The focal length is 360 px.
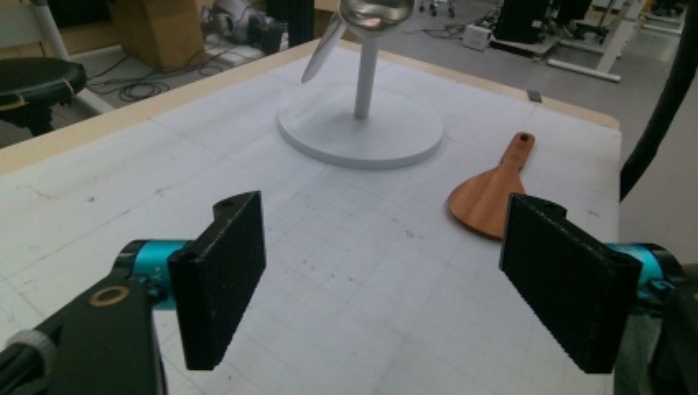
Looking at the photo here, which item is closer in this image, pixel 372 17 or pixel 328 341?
pixel 328 341

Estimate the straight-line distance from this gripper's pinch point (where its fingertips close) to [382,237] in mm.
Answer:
197

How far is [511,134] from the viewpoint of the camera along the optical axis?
1.564 ft

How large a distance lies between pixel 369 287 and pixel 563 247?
0.201 meters

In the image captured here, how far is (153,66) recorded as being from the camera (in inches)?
80.68

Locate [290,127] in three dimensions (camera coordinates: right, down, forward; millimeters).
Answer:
(-68, -81, 415)

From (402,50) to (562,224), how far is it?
285.9 centimetres

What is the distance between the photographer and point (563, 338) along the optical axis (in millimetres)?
78

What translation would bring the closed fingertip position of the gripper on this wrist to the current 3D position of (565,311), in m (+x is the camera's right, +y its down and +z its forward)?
(0.037, 0.017, -0.036)

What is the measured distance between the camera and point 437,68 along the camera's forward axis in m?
0.668

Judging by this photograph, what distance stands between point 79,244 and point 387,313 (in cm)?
24.2

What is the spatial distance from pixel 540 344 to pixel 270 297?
189 millimetres

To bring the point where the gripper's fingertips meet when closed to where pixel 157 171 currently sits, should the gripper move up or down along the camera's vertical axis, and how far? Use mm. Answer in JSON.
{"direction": "up", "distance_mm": 33}

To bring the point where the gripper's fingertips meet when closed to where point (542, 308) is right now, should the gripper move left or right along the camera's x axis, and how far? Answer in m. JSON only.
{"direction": "right", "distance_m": 0.037}

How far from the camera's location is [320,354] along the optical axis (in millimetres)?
225

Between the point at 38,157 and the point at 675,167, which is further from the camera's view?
the point at 675,167

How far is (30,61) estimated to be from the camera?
0.994 m

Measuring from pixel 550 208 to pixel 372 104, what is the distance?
1.353 ft

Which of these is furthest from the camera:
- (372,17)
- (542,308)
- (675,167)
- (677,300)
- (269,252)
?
(675,167)

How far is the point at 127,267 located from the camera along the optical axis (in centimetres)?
7.2

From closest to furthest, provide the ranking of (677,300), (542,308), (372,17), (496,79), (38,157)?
(677,300) < (542,308) < (372,17) < (38,157) < (496,79)

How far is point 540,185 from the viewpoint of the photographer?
1.279ft

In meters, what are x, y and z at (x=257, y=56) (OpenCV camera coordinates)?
(-0.577, -0.887, 2.245)

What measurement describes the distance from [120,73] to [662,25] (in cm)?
442.0

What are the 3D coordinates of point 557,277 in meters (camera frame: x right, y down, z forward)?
(0.046, 0.018, 0.079)

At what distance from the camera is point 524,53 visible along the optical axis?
2.739 m
